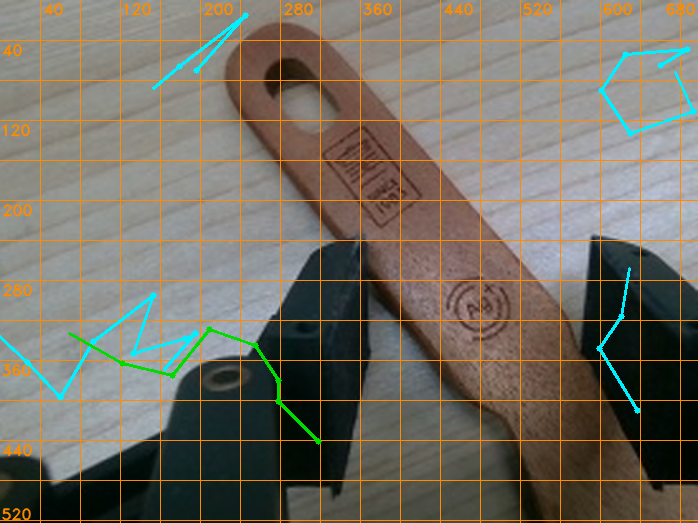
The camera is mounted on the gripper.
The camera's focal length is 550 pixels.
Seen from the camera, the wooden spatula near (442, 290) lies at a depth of 4.1 inches.
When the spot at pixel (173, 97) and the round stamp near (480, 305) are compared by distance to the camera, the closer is the round stamp near (480, 305).
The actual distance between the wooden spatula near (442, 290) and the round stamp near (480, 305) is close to 0.3 inches.
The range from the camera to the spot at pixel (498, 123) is 4.8 inches.
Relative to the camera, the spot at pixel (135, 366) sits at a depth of 4.6 inches.
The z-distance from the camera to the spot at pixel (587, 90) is 4.7 inches.
